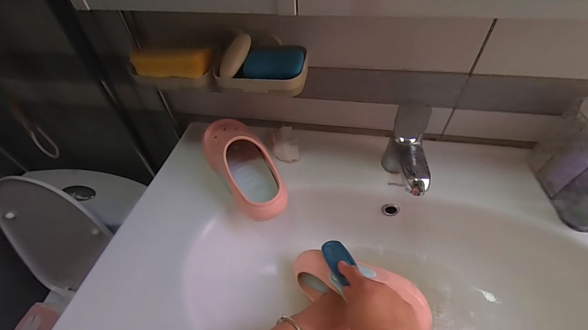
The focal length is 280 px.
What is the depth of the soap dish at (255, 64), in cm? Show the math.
Edges: (221, 58), (306, 78)
Actual span: about 12.3 cm
Apparent span = sqrt((306 - 221)^2 + (78 - 58)^2) = 87 px
Distance = focal length * actual span / apparent span = 280 * 12.3 / 87 = 39.6 cm
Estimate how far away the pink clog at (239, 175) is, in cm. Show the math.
Edges: (214, 121), (277, 216)
Actual span: about 18.5 cm
Apparent span = sqrt((277 - 214)^2 + (216 - 121)^2) = 114 px
Distance = focal length * actual span / apparent span = 280 * 18.5 / 114 = 45.4 cm
